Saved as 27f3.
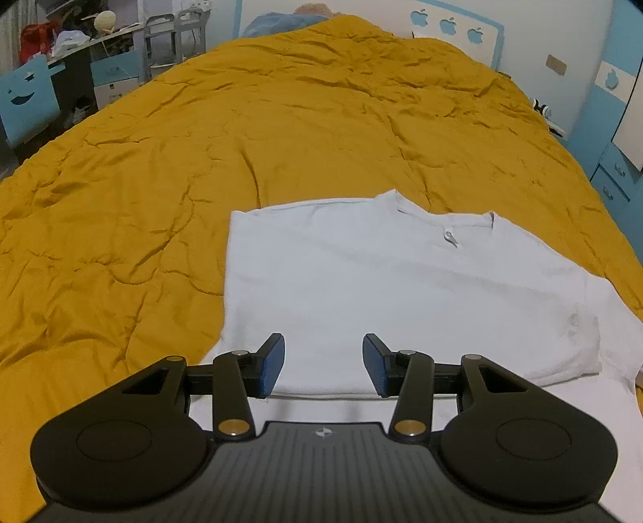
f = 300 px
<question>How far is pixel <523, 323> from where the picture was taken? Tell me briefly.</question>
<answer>Around 278 mm.</answer>
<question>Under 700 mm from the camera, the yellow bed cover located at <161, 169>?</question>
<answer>yes</answer>
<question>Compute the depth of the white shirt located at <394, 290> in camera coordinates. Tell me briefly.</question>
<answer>Looks like 291 mm.</answer>
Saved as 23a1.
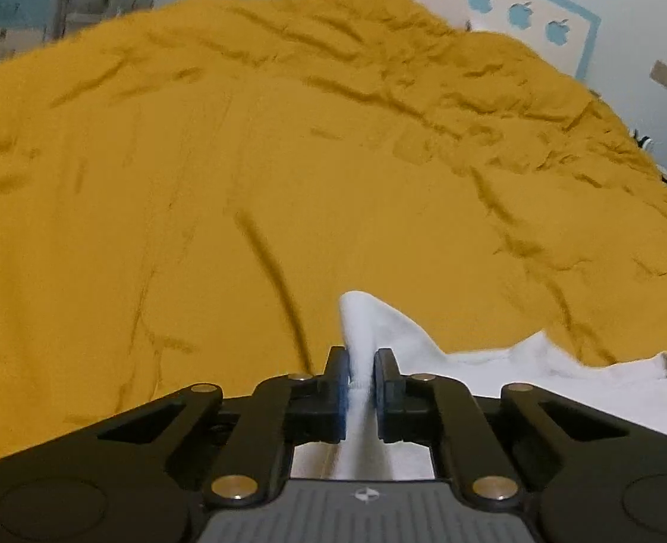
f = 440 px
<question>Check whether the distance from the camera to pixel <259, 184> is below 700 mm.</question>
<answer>yes</answer>
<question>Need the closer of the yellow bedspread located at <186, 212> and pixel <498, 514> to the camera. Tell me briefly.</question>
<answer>It's pixel <498, 514>.</answer>
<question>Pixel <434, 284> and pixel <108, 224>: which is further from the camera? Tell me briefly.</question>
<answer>Pixel <434, 284>.</answer>
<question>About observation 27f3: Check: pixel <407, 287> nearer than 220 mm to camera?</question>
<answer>no</answer>
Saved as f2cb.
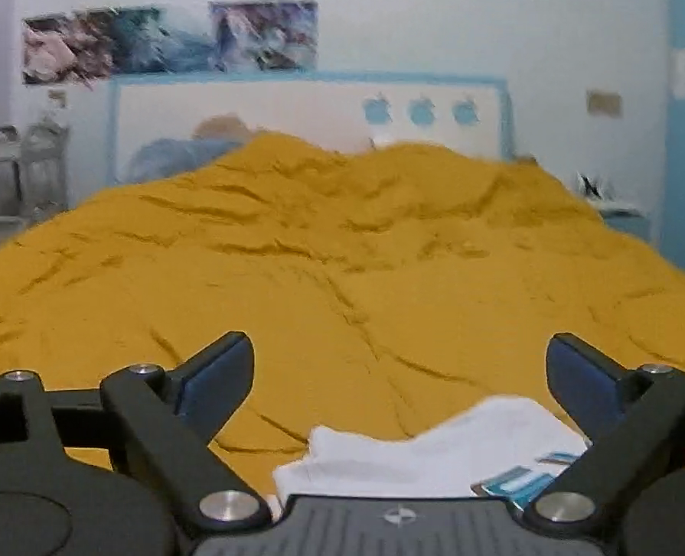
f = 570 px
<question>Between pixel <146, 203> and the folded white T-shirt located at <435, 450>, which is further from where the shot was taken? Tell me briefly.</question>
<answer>I'd go with pixel <146, 203>.</answer>
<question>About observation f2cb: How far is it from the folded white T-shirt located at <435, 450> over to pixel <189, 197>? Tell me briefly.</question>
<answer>1227 mm</answer>
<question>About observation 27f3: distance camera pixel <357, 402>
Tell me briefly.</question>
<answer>Estimated at 207 mm.</answer>
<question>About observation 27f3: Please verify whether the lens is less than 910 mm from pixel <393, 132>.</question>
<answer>yes</answer>
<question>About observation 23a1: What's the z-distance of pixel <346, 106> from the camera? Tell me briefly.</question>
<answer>The depth is 719 mm.</answer>
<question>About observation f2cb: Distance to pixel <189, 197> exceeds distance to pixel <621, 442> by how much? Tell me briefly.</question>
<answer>Looks like 1456 mm.</answer>
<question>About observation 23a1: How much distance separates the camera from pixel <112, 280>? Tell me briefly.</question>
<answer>Depth: 274 mm.</answer>
